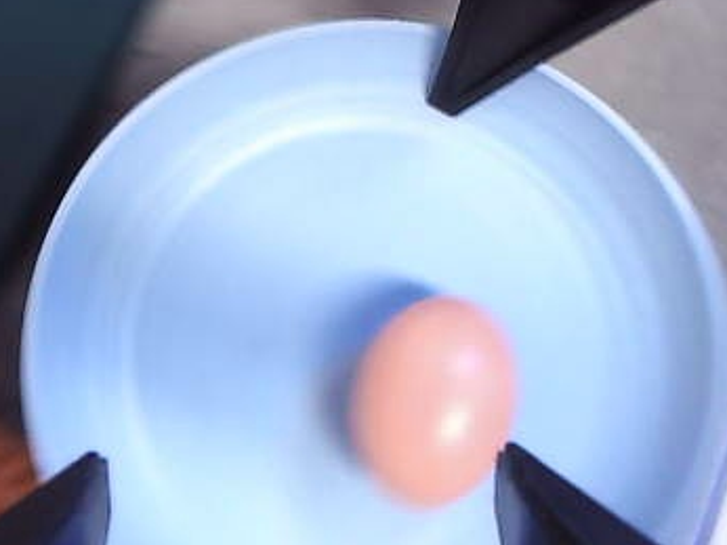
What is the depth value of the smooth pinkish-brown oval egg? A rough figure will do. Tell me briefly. Depth: 0.26 m.
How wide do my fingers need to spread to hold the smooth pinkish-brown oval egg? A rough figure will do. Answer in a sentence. That'd be about 0.05 m.
